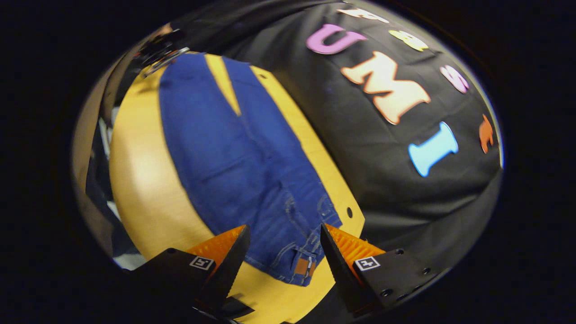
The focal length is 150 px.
Please report the distance between the lens and pixel (341, 141). Report lengths in cm. Digits only. 60.1
Assess if pixel (314, 131) is at a larger distance from the camera than pixel (332, 96). Return a boolean. True
What's nearer the camera in this picture, pixel (408, 200) or pixel (275, 58)? pixel (408, 200)
How far away from the viewer does pixel (302, 186) sit, in cm? Digits only. 36.8
distance from camera to pixel (369, 192), in cm? Digits only. 61.3
what is distance between pixel (275, 58) and pixel (302, 186)
Report lengths in cm. Digits only. 84.1
